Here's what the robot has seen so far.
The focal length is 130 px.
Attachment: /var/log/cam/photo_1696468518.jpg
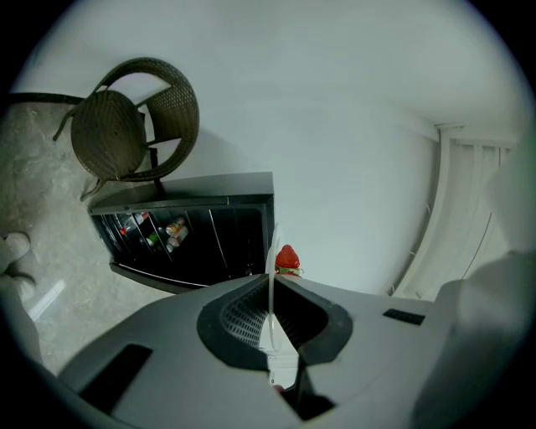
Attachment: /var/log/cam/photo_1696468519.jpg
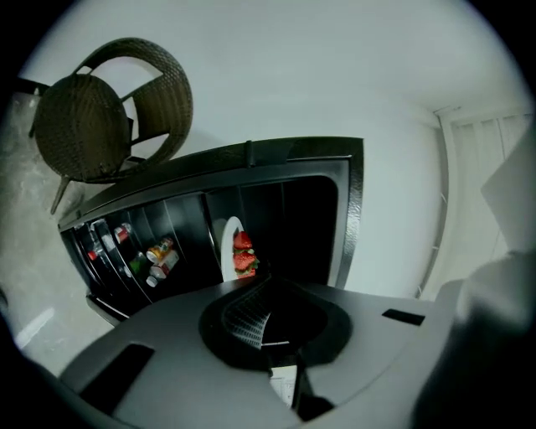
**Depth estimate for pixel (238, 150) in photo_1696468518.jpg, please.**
It's about 81.4 centimeters away.

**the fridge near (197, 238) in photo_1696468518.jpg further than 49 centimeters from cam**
Yes

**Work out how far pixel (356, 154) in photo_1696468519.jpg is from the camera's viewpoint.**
Depth: 10.2 centimeters.

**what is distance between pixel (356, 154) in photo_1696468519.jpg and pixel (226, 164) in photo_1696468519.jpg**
Roughly 12.2 centimeters in a straight line.

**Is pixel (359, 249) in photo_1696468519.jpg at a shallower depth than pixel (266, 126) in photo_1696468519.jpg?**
No

